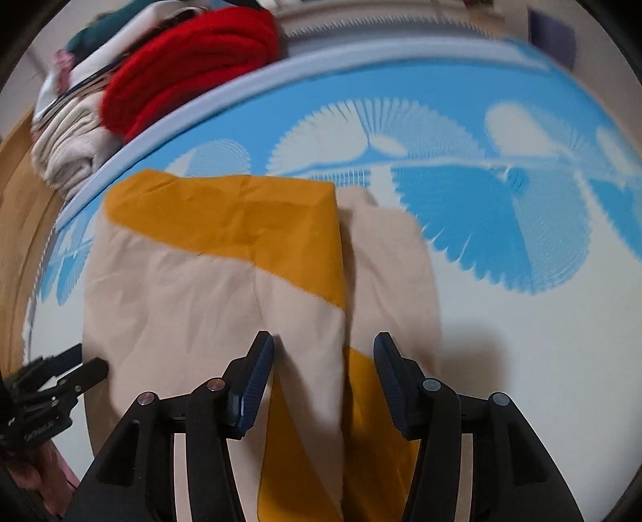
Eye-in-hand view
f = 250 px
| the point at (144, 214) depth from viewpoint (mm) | 142 |
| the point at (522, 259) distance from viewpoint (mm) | 167 |
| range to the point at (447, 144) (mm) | 235 |
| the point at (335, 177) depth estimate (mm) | 248 |
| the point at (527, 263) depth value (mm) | 165 |
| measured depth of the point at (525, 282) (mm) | 160 |
